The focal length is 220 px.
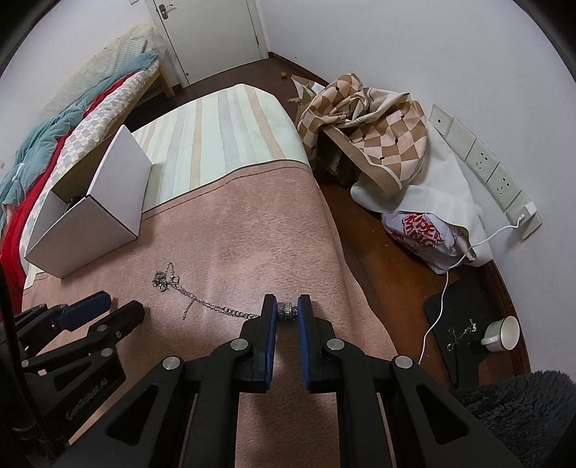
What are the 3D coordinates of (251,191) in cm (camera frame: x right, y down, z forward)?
(-2.8, -4.3, 17.5)

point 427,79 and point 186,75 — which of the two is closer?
point 427,79

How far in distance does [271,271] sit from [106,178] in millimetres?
164

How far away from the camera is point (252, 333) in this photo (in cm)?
8.6

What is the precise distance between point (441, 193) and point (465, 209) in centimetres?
7.2

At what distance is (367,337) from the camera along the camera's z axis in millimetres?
130

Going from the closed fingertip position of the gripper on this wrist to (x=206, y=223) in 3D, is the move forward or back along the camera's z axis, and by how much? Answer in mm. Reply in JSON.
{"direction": "forward", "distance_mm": 38}

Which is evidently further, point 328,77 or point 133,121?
point 133,121

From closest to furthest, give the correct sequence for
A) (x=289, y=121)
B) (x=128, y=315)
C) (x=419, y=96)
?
(x=128, y=315) < (x=289, y=121) < (x=419, y=96)

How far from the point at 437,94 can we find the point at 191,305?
0.718 meters

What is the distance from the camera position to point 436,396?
0.146 feet

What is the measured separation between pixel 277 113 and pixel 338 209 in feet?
1.520

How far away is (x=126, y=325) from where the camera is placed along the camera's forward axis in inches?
4.44

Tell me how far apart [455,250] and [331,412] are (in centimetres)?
48.6

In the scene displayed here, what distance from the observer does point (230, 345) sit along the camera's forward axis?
7.5cm

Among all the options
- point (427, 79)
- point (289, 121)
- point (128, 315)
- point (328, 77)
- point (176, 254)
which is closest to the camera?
point (128, 315)

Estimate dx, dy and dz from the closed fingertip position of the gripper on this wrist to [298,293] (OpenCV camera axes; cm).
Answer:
(0.6, -0.7, 0.2)

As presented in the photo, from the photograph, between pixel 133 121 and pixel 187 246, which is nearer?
pixel 187 246

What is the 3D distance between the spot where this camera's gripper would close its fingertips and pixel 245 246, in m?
0.051

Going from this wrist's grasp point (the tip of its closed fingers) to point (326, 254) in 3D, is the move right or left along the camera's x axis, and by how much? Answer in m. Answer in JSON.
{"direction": "right", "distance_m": 0.025}

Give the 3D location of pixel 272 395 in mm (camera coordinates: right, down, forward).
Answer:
(-8, 86, 105)

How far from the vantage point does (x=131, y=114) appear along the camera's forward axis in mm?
1630

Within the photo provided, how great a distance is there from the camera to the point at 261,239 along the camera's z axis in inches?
6.02

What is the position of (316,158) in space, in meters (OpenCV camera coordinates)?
(0.090, -0.258, 0.626)

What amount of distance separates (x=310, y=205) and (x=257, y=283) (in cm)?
7.1

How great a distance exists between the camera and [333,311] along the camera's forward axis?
0.410ft

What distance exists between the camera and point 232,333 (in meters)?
0.125
